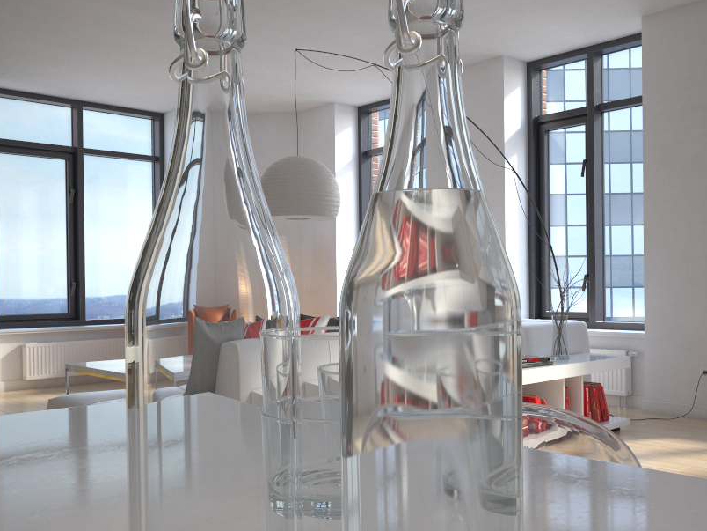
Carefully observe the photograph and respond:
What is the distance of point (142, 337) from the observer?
273 mm

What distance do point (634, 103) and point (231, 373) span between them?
669cm

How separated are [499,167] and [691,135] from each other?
1731mm

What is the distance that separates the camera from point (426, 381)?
246mm

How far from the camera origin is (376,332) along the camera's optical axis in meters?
0.25

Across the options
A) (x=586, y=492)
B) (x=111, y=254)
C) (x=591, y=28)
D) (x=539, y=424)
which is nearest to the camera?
(x=586, y=492)

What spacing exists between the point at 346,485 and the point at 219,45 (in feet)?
0.54

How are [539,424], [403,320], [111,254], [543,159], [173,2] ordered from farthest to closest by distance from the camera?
[111,254] → [543,159] → [173,2] → [539,424] → [403,320]

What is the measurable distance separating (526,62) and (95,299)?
5.16 metres

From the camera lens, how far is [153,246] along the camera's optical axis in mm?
280

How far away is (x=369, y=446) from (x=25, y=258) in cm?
860

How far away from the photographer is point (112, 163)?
28.9 feet

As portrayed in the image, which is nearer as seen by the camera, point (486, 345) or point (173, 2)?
point (486, 345)

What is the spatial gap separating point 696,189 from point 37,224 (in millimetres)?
6353

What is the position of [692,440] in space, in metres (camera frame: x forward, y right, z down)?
(4.77, 2.11, 1.09)

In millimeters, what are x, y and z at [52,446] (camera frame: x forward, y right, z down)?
(693, -267, 160)

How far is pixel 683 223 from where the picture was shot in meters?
5.64

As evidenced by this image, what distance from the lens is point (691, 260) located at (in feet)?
18.3

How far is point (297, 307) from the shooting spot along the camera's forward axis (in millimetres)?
295

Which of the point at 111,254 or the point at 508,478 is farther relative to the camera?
the point at 111,254

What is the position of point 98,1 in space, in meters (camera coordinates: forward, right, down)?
(5.58, -1.78, -1.84)

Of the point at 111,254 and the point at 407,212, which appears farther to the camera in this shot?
the point at 111,254

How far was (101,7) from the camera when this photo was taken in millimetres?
5695
